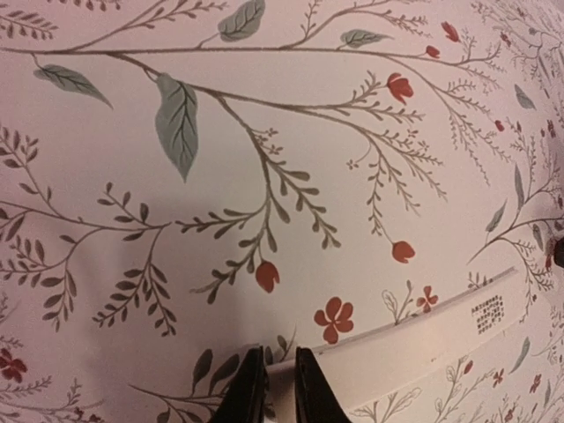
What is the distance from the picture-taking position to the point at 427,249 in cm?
11.9

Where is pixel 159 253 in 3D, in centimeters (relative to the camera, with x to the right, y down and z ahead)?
(-3.9, 1.5, 9.2)

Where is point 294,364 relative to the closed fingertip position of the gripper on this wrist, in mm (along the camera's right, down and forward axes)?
(5, 4, 5)

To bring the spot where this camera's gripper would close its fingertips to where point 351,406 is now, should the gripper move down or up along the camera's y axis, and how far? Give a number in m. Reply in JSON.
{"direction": "down", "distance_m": 0.029}

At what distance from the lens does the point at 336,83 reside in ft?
0.378

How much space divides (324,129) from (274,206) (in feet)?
0.119

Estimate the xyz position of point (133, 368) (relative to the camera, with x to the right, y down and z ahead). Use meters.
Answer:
(-0.050, 0.055, 0.085)

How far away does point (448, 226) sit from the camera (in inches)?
4.86

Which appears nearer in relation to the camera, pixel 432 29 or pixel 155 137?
pixel 155 137

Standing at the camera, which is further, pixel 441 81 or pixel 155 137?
pixel 441 81

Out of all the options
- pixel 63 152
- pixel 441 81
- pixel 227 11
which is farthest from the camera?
pixel 441 81

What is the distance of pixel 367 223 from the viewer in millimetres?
112

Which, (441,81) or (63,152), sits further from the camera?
(441,81)

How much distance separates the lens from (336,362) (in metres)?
0.102

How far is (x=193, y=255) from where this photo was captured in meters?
0.095

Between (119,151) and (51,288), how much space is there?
5.4 centimetres

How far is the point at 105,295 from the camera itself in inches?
3.36

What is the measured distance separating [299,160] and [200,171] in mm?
35

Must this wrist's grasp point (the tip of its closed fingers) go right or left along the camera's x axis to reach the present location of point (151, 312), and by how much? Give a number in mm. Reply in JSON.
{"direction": "left", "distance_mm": 43}

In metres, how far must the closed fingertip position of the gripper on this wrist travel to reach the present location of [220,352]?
0.021

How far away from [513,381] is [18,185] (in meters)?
0.280

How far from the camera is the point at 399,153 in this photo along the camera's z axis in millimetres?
120

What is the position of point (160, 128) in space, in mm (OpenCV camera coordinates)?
(-41, -27, 96)

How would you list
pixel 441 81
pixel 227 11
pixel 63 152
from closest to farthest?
1. pixel 63 152
2. pixel 227 11
3. pixel 441 81

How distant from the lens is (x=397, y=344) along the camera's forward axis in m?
0.109

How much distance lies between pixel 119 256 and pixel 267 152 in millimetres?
62

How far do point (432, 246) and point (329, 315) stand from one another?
56 mm
